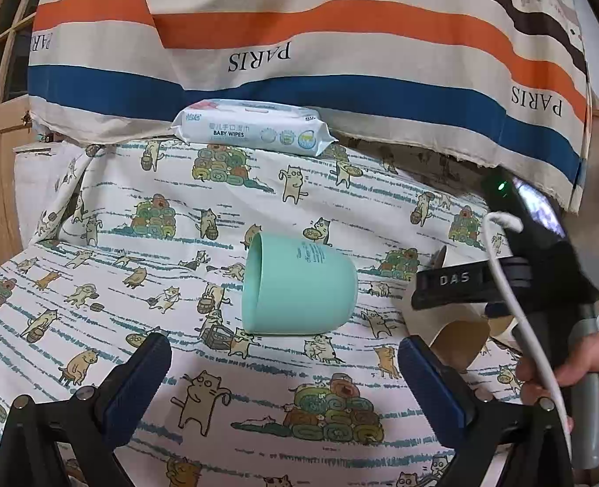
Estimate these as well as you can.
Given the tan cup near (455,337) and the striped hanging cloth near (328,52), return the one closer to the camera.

Should be the tan cup.

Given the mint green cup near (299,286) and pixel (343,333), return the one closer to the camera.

Should be the mint green cup near (299,286).

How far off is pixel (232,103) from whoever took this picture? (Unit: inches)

The depth is 13.7 in.

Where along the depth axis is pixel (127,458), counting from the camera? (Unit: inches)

I'd say 3.8 in.

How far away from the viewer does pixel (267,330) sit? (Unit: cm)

21.4 cm.

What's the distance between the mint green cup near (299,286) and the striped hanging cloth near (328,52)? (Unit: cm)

I'd say 35.5 cm.

